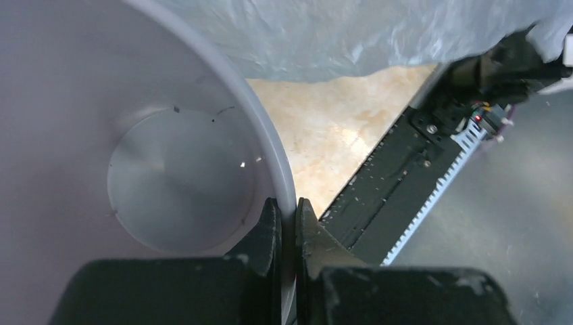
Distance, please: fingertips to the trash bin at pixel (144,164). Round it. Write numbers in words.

five inches

